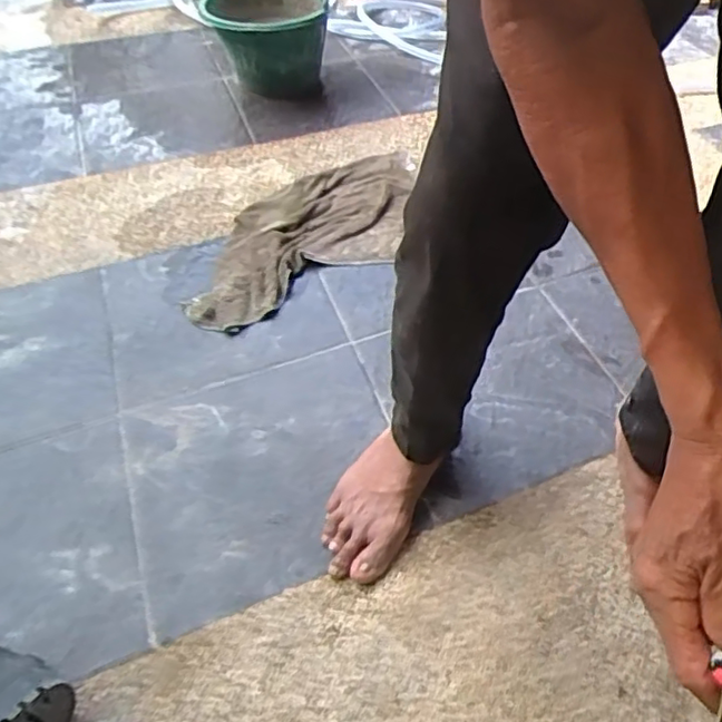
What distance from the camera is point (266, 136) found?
132.4 cm

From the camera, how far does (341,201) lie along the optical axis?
1161 millimetres

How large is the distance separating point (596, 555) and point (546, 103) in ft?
1.88

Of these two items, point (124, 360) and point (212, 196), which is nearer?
point (124, 360)

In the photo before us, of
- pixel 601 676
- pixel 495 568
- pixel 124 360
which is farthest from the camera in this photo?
pixel 124 360

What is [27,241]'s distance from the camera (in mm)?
1131

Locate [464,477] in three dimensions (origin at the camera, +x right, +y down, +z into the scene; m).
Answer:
(0.123, 0.132, 0.798)

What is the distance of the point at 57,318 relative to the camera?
101.6 centimetres

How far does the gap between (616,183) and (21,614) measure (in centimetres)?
70.8

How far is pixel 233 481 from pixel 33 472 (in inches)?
8.76

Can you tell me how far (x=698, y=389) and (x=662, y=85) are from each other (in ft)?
0.50

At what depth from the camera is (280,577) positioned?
0.76 meters

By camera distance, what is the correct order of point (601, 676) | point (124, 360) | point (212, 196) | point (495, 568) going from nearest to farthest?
point (601, 676) < point (495, 568) < point (124, 360) < point (212, 196)

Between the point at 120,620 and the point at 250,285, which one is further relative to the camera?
the point at 250,285

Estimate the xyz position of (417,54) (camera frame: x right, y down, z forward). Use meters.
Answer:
(0.134, -0.738, 1.547)

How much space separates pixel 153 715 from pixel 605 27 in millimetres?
672

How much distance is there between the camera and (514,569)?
73.3 cm

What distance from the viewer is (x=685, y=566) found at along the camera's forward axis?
323 millimetres

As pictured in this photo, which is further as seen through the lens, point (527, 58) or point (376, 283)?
point (376, 283)

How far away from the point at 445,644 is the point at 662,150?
54.7cm

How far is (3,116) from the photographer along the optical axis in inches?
54.41

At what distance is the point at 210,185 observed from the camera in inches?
48.04

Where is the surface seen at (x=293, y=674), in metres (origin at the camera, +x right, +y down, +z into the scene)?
(-0.057, 0.288, 0.692)
